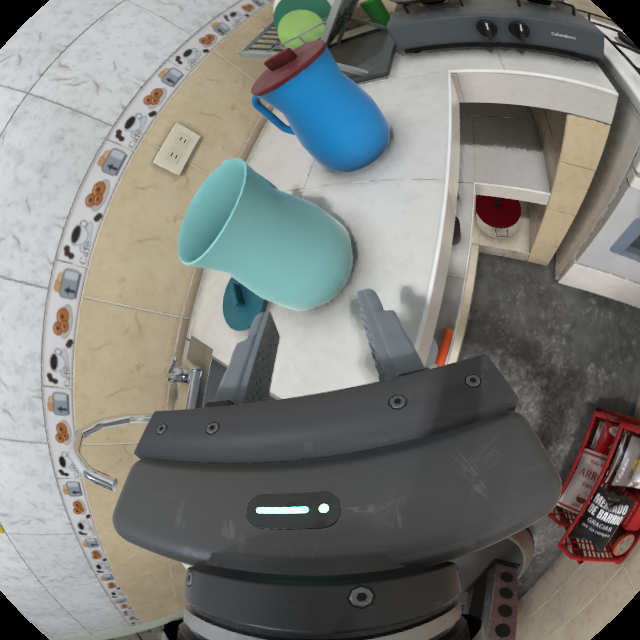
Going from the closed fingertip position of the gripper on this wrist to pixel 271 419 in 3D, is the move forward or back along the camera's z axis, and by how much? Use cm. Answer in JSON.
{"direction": "back", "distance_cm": 9.1}

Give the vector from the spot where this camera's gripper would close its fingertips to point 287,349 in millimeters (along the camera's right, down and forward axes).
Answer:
(-44, 45, 202)

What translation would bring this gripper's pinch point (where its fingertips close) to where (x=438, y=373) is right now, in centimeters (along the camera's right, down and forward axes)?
(3.3, 1.7, -9.2)

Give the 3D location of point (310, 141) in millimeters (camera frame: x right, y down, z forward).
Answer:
(-13, -245, 287)

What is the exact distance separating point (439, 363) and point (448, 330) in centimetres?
8.2

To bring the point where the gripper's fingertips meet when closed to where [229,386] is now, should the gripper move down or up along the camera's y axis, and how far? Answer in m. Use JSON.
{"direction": "down", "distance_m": 0.030}

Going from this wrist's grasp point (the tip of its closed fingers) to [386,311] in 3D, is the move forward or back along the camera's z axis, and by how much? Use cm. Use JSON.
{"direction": "back", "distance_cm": 3.6}

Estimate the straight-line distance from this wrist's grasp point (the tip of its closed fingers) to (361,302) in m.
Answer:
0.032

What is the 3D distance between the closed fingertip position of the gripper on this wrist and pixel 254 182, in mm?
129

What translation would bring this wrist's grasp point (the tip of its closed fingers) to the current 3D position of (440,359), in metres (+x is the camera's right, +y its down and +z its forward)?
(0.290, 0.097, 0.399)

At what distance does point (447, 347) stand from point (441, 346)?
0.015 m

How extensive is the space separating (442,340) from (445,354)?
0.035 m

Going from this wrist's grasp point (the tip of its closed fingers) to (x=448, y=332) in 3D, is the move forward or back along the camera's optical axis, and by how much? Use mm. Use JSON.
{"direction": "forward", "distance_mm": 399}

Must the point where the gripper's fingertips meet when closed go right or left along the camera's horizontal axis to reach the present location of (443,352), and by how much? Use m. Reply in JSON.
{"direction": "right", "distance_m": 0.297}

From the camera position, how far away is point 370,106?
9.78 inches

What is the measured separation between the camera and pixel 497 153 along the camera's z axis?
0.523 m

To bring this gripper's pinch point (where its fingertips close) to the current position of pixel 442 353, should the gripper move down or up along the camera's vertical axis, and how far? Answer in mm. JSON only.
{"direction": "down", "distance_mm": 83}

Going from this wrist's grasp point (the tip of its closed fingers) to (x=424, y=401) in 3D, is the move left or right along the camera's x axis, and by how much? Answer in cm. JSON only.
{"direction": "right", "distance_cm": 2.7}

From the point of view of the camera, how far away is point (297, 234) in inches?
9.15

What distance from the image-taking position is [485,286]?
95.7 centimetres
